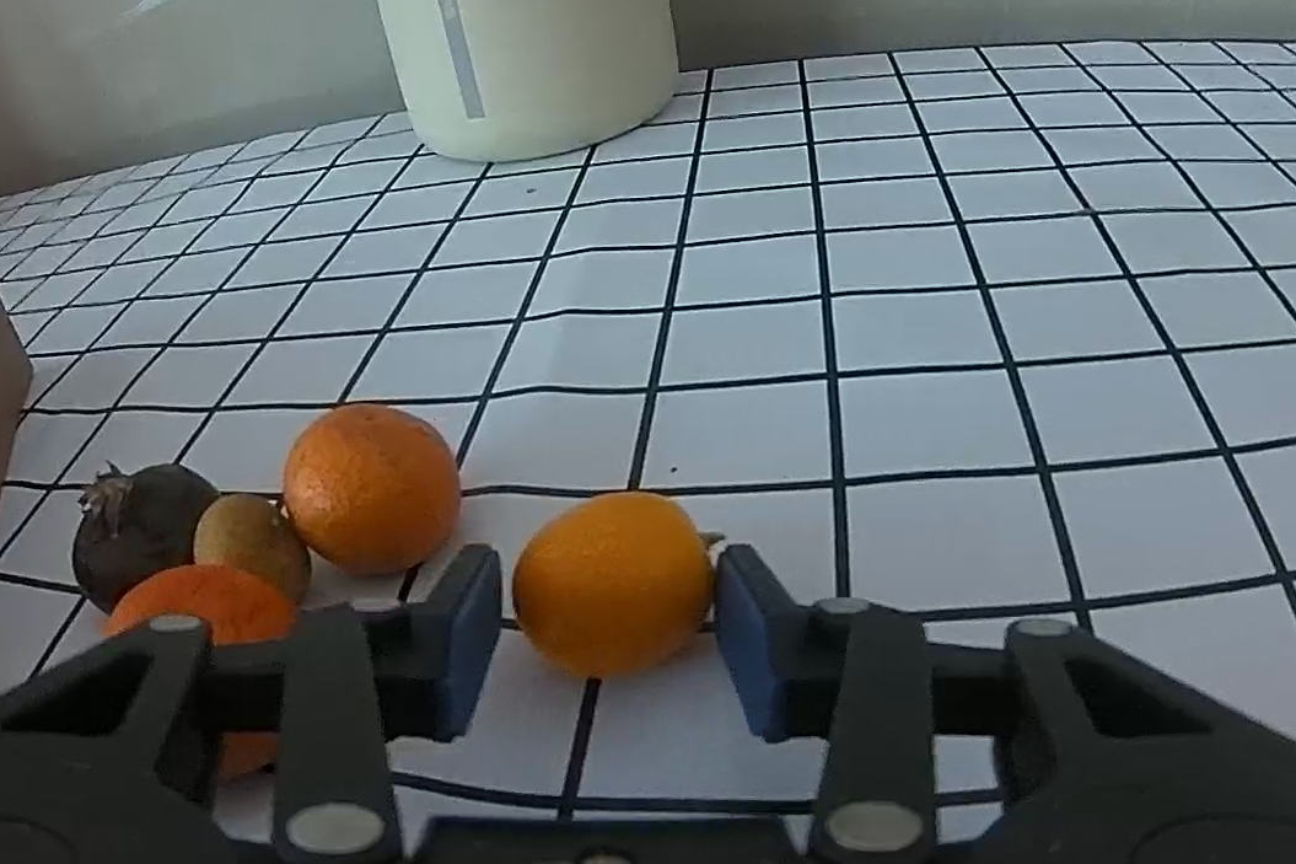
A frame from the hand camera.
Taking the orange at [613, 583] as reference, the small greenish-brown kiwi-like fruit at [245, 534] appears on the left side in the photo.
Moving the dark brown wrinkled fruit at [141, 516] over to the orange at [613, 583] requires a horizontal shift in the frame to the right.
